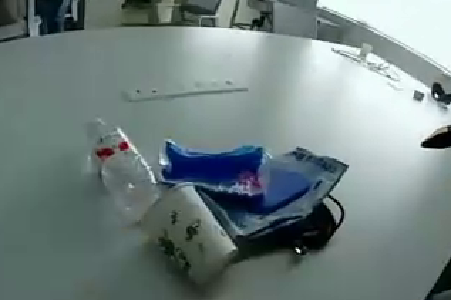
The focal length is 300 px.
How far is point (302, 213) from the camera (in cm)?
36.0
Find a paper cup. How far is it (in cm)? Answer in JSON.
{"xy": [179, 222], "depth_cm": 27.2}
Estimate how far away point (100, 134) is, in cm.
35.3
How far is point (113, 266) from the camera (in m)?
0.278
